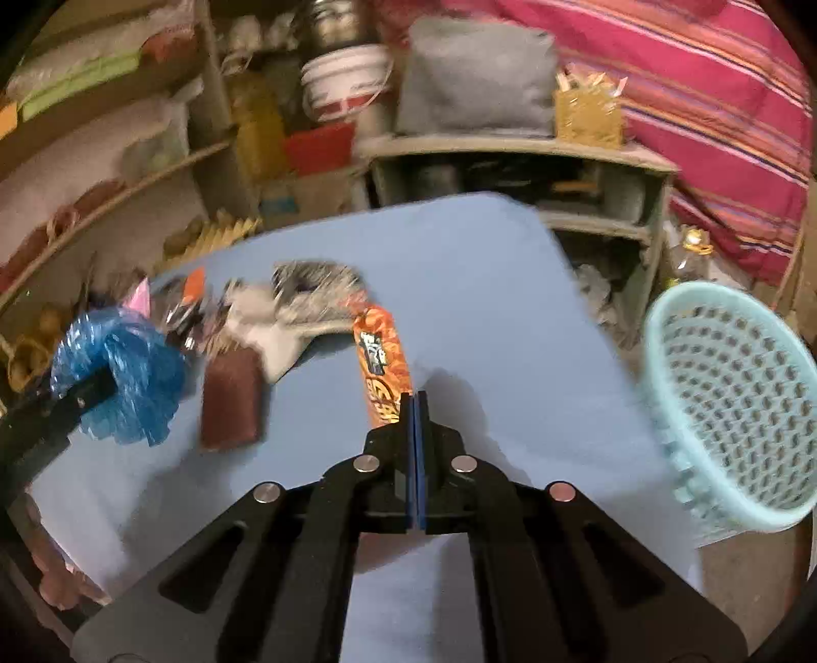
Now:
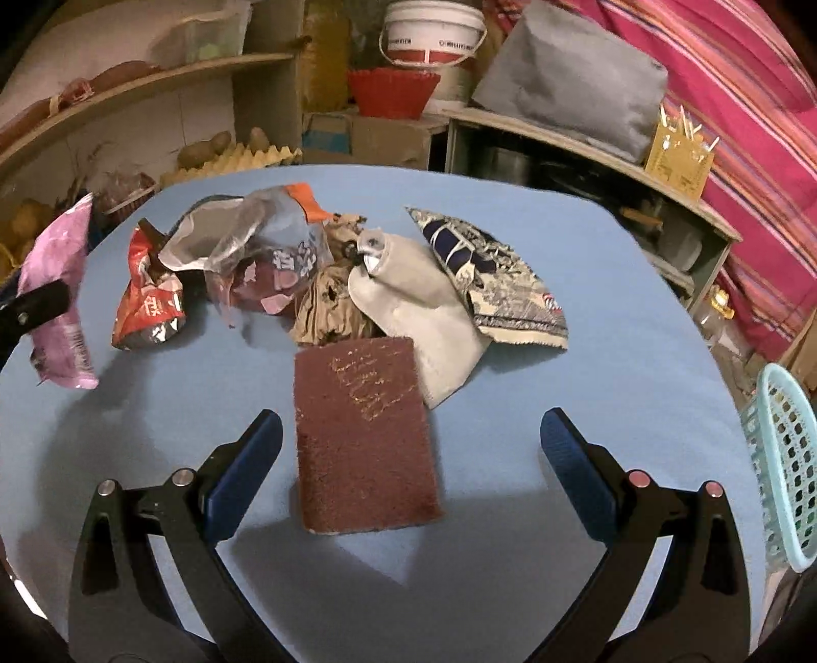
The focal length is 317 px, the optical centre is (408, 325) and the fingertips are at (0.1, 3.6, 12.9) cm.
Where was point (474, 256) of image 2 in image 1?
[301, 283]
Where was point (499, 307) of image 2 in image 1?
[301, 312]
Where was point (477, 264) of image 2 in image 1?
[307, 287]
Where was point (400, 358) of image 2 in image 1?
[243, 359]
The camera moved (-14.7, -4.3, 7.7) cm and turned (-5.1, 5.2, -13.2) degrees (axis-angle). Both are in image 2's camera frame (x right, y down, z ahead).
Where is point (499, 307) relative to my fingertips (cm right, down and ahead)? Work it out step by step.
Match in image 1: (301, 312)
Lens distortion: small
Corrected for the turn = (301, 312) rotated by (5.1, -5.2, 13.2) degrees = (276, 254)
Parallax in x = 276 − 499 = -223 px
Pixels from centre = 276 − 408 = -132 px
Depth = (focal length × move right − pixels from centre × move ahead) ÷ parallax = (317 × (-14.7) − (-132) × 7.7) ÷ (-223) = (-4659.9 − (-1016.4)) ÷ (-223) = -3643.5 ÷ (-223) = 16.3 cm
Right of the camera = (x − centre x) × depth ÷ focal length = (499 − 408) × 16.3 ÷ 317 = 4.7 cm
Down from the camera = (y − centre y) × depth ÷ focal length = (307 − 325) × 16.3 ÷ 317 = -0.9 cm
Offset = (right, down, depth) − fingertips = (4.7, -0.9, 16.3) − (0.1, 3.6, 12.9) = (4.6, -4.5, 3.4) cm
Between the fingers? no
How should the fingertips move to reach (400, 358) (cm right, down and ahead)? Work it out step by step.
Match in image 1: (243, 359)
Lens distortion: too large to triangulate
Depth ≈ 14.1 cm
Right of the camera = (x − centre x) × depth ÷ focal length = (400 − 408) × 14.1 ÷ 317 = -0.4 cm
Down from the camera = (y − centre y) × depth ÷ focal length = (358 − 325) × 14.1 ÷ 317 = 1.5 cm
Offset = (right, down, depth) − fingertips = (-0.4, 1.5, 14.1) − (0.1, 3.6, 12.9) = (-0.5, -2.1, 1.2) cm
Between the fingers? no
